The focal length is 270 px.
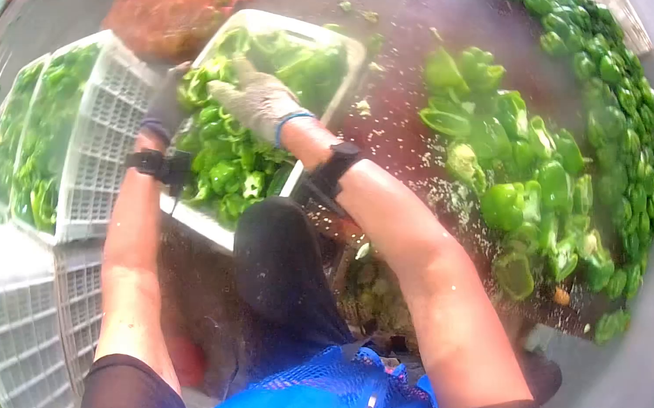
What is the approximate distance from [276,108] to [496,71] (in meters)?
0.395

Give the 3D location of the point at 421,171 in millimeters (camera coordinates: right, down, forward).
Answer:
(159, -55, 430)

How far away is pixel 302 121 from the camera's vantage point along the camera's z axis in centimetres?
27.9

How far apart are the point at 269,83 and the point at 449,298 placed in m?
0.298

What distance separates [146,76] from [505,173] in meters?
0.901

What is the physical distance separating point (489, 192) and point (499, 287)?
0.610ft

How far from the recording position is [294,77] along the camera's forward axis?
51.2 cm

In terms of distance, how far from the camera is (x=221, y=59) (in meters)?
0.358

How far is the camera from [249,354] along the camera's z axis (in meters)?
0.344

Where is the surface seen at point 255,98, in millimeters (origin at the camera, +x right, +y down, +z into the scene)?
(-80, -121, 284)

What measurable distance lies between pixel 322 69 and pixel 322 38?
11.0cm

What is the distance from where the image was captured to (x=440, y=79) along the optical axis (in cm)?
38.6

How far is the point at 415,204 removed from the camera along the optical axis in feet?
0.787

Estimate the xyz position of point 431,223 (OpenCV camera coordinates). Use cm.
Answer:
(9.4, 1.7, 22.9)

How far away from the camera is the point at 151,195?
0.314 meters

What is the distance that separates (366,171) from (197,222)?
40.7cm

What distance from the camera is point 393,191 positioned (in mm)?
244

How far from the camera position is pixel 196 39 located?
0.614 metres
